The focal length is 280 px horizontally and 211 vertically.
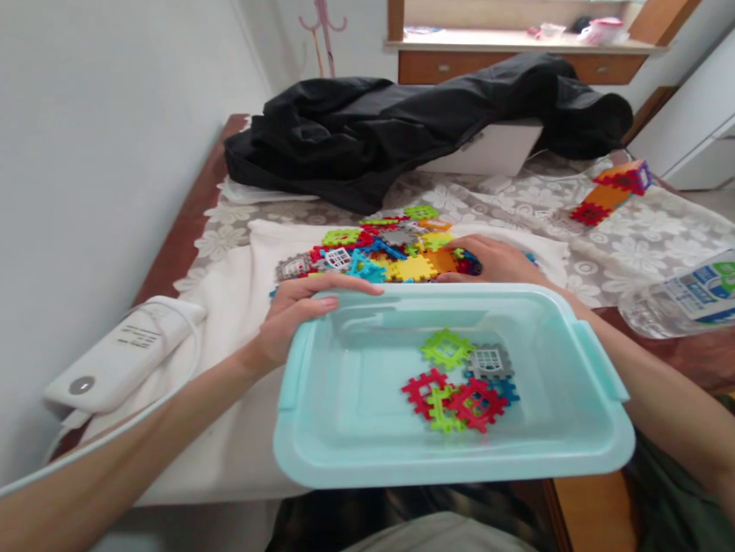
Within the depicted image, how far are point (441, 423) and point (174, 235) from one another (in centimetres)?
53.2

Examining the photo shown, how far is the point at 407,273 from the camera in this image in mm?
355

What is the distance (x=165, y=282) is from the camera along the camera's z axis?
1.424 feet

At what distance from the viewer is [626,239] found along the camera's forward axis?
428 mm

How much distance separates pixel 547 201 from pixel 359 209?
37.6 cm

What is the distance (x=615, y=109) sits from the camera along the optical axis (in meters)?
0.441

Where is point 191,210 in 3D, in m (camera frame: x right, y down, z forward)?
(-0.309, -0.156, 0.542)

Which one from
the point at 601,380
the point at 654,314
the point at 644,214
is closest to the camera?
the point at 601,380

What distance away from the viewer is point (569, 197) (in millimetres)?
509

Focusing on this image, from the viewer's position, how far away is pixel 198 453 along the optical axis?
0.291 m

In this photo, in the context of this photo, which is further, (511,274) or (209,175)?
(209,175)

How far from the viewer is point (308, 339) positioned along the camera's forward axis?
0.237 metres

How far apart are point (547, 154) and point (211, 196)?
732 millimetres

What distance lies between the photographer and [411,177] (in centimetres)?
55.1

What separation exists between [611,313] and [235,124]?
0.999m

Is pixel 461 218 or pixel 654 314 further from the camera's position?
pixel 461 218

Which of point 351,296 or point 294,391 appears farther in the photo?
point 351,296

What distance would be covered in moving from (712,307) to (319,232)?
1.598ft

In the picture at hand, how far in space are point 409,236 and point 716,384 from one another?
1.501 ft

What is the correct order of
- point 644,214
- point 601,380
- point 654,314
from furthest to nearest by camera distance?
1. point 644,214
2. point 654,314
3. point 601,380

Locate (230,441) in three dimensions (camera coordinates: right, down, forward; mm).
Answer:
(-130, 212, 295)

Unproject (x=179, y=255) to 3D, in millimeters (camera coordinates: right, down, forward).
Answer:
(-281, -41, 466)

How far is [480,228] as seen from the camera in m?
0.447
